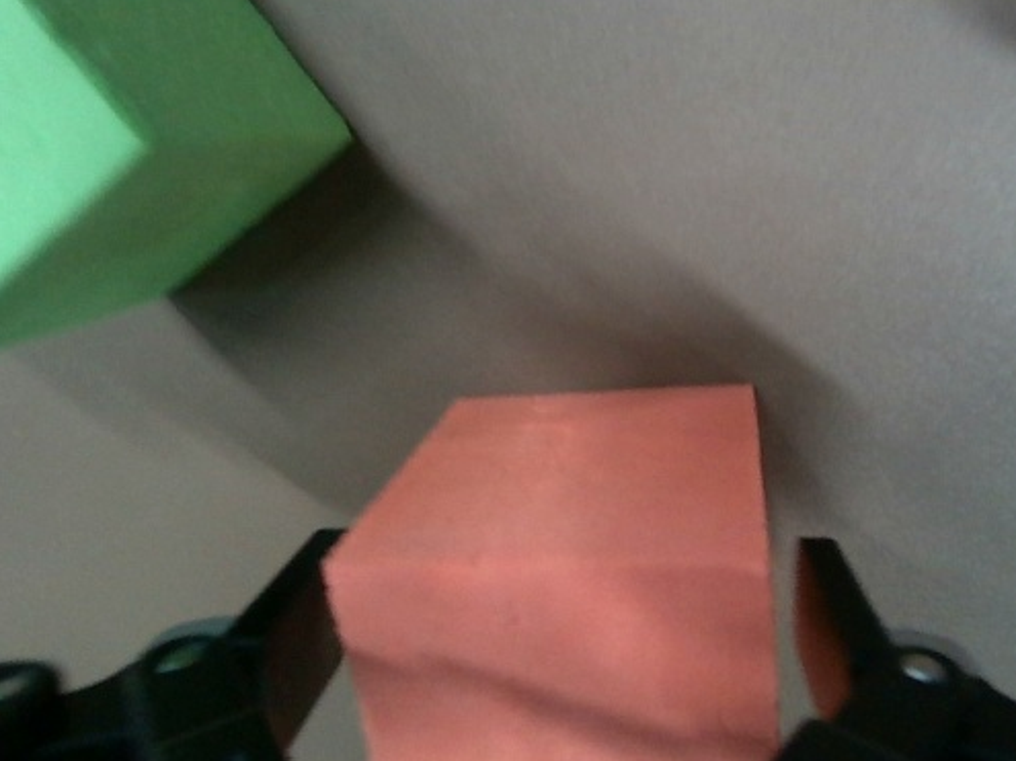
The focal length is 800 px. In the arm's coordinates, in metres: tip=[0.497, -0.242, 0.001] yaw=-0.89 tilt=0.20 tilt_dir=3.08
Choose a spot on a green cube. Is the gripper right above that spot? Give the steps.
Green cube: at (87, 70)
Where the gripper would land: (584, 558)
Error right in the image ≈ -0.047 m
Error up in the image ≈ 0.102 m
Image right, in the arm's axes = (cos(yaw), sin(yaw)) = (cos(-0.89), sin(-0.89)) = (0.629, -0.777)
Image up, in the arm's axes = (-sin(yaw), cos(yaw)) = (0.777, 0.629)
Move = error right × image right + error up × image up = -0.047 × (0.629, -0.777) + 0.102 × (0.777, 0.629) = (0.050, 0.101) m
Goal = tip + move = (0.497, -0.242) + (0.050, 0.101) = (0.547, -0.141) m
Distance to move = √(0.050² + 0.101²) = 0.113 m
Lined up (within 0.02 m)? 0.113 ≥ 0.02, so no
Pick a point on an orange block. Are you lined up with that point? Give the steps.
Orange block: at (561, 589)
Where the gripper would land: (584, 558)
Error right in the image ≈ 0.011 m, after correcting for the viewing angle (in raw pixels, the point is left of the landing spot)
Error up in the image ≈ 0.035 m, after correcting for the viewing angle (in raw pixels, the point is below the landing spot)
Image right, in the arm's axes = (cos(yaw), sin(yaw)) = (cos(-0.89), sin(-0.89)) = (0.629, -0.777)
Image up, in the arm's axes = (-sin(yaw), cos(yaw)) = (0.777, 0.629)
Move = error right × image right + error up × image up = 0.011 × (0.629, -0.777) + 0.035 × (0.777, 0.629) = (0.034, 0.013) m
Goal = tip + move = (0.497, -0.242) + (0.034, 0.013) = (0.531, -0.229) m
Distance to move = √(0.034² + 0.013²) = 0.036 m
Lined up (within 0.02 m)? 0.036 ≥ 0.02, so no
